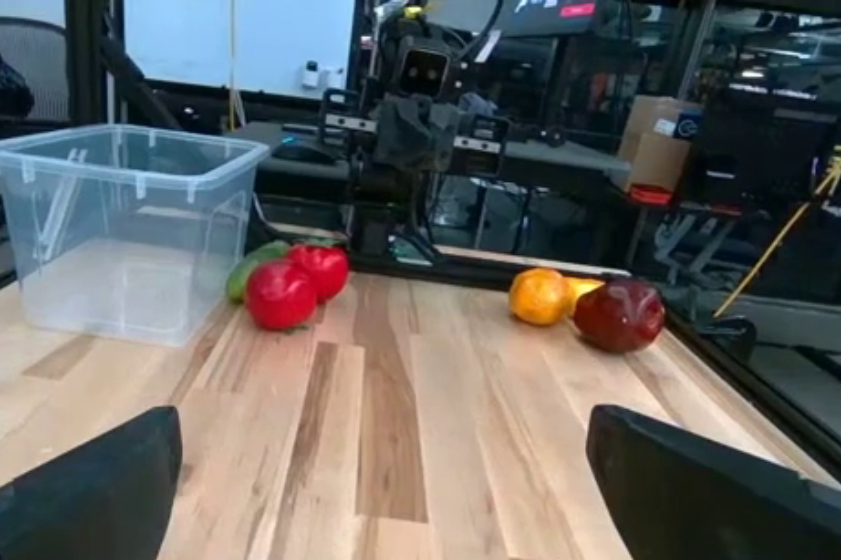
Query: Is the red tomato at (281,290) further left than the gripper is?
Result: yes
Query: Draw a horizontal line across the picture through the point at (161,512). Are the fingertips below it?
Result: No.
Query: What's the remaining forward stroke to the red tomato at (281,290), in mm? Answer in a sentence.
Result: The approach-axis offset between the TCP and the red tomato at (281,290) is 421 mm.
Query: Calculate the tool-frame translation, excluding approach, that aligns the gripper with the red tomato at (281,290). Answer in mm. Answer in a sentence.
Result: To center the red tomato at (281,290) on the tool axis, the gripper moves 64 mm left and 100 mm down.
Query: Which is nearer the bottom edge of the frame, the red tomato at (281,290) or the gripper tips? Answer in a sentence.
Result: The gripper tips are nearer the bottom of the frame than the red tomato at (281,290).
